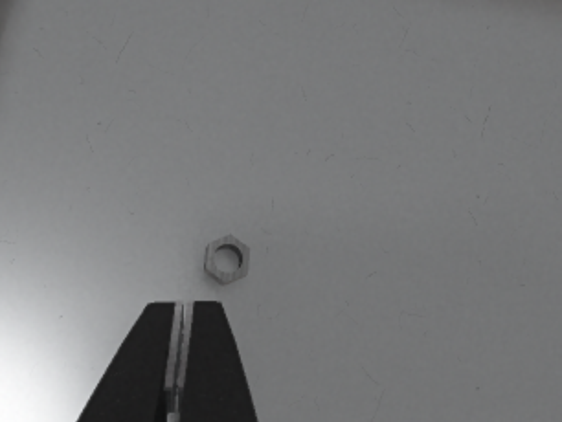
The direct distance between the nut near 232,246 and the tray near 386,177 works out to 1.7 inches.
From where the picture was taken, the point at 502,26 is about 8.0 inches away.
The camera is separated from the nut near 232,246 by 6.6 inches.
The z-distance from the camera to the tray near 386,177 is 7.2 inches.
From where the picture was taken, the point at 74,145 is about 6.7 inches away.
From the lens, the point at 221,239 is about 6.5 inches away.
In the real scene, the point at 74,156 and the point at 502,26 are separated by 4.8 inches, point to point.
